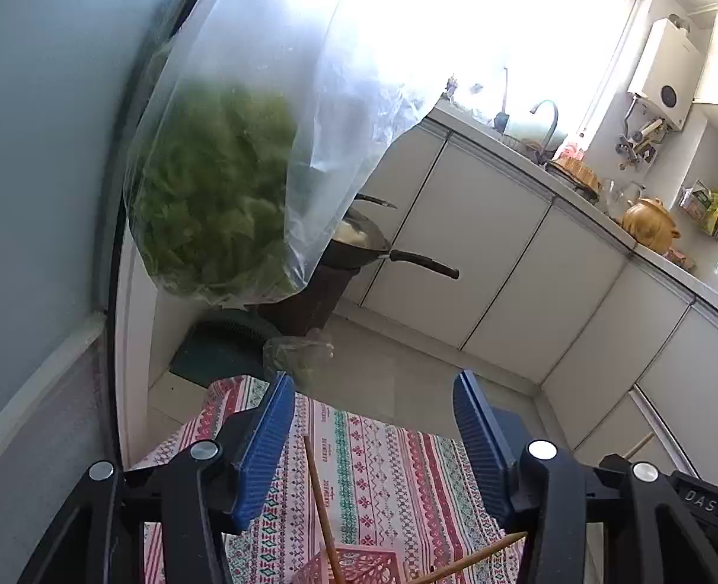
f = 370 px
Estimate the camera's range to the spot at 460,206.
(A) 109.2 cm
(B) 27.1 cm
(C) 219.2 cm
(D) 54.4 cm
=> (A) 109.2 cm
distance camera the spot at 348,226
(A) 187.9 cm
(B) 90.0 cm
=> (B) 90.0 cm
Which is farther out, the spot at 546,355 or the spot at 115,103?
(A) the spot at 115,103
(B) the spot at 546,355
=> (B) the spot at 546,355
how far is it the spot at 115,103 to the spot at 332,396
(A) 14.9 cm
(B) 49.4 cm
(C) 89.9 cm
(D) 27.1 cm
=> (C) 89.9 cm
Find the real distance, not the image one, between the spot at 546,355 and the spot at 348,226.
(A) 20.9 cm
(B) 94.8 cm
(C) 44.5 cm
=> (B) 94.8 cm
